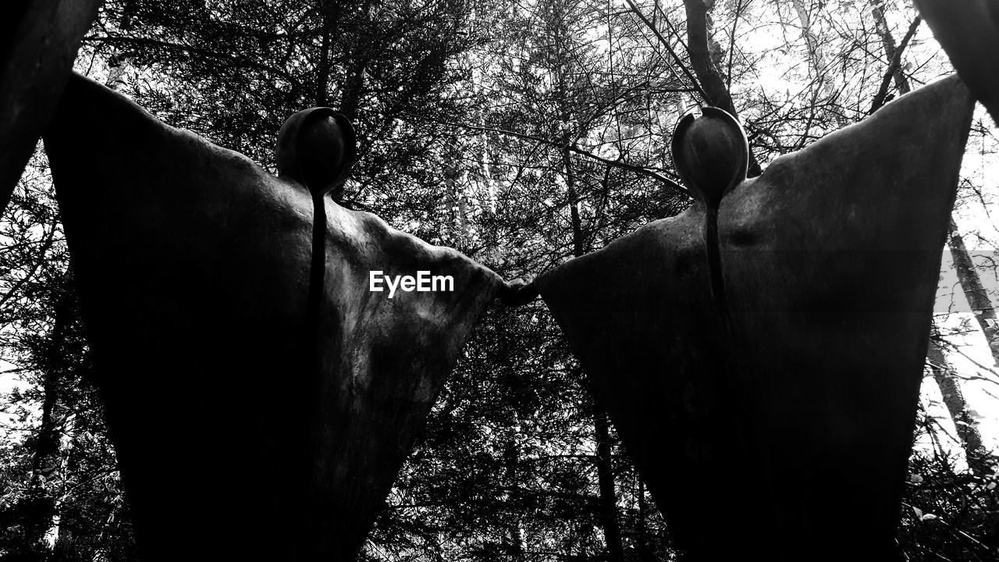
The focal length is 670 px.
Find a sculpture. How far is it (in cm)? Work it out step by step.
Position in the image: (248, 332)
Edge pixels: (76, 76), (360, 544)
Span in pixels = sqrt((360 - 76)**2 + (544 - 76)**2) = 547 px
Physical span ~ 185.1 cm
Distance from the camera = focal length * physical span / span in pixels = 670 * 185.1 / 547 = 226.7 cm
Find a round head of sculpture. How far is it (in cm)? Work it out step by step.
Position in the image: (710, 153)
Edge pixels: (705, 107), (716, 206)
Span in pixels = sqrt((716 - 705)**2 + (206 - 107)**2) = 100 px
Physical span ~ 37.9 cm
Distance from the camera = focal length * physical span / span in pixels = 670 * 37.9 / 100 = 253.9 cm
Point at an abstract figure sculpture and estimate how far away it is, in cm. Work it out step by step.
Position in the image: (785, 337)
Edge pixels: (689, 557), (901, 97)
Span in pixels = sqrt((901 - 689)**2 + (557 - 97)**2) = 507 px
Physical span ~ 180.2 cm
Distance from the camera = focal length * physical span / span in pixels = 670 * 180.2 / 507 = 238.1 cm
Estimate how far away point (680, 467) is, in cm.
248.3
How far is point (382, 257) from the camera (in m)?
2.78
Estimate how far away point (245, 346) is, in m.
2.26
